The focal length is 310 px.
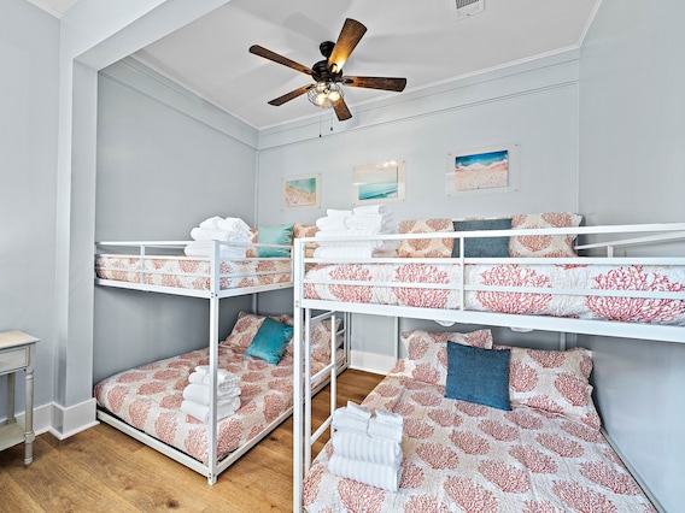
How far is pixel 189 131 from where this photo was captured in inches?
118

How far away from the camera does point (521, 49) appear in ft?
8.14

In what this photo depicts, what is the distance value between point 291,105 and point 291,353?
260 centimetres

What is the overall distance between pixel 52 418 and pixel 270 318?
1.77m

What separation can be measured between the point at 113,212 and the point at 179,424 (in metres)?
1.73

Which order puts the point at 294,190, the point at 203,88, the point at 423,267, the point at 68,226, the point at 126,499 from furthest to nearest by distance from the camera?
the point at 294,190 > the point at 203,88 > the point at 68,226 > the point at 126,499 > the point at 423,267

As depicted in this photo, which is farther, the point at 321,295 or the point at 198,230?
the point at 198,230

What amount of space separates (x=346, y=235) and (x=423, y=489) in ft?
3.79

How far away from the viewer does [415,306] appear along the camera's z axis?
1.28 m

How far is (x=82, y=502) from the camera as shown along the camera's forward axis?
4.83 ft

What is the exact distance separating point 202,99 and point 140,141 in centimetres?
83

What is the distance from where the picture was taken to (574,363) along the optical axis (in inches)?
83.2

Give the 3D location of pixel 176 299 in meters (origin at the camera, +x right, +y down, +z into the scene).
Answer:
(-1.62, 0.41, 2.88)

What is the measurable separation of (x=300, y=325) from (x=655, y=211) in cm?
169

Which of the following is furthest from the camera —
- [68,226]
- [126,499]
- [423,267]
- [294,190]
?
[294,190]

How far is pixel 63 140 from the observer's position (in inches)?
80.4

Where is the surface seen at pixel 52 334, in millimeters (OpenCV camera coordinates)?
(-2079, 556, 2081)

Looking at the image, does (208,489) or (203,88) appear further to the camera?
(203,88)

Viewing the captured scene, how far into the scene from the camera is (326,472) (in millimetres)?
1405

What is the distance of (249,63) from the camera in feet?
8.36

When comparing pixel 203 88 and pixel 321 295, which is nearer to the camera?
pixel 321 295

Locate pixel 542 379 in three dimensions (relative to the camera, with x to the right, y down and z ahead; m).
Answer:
(1.31, 0.82, 2.09)

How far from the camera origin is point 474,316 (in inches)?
45.4
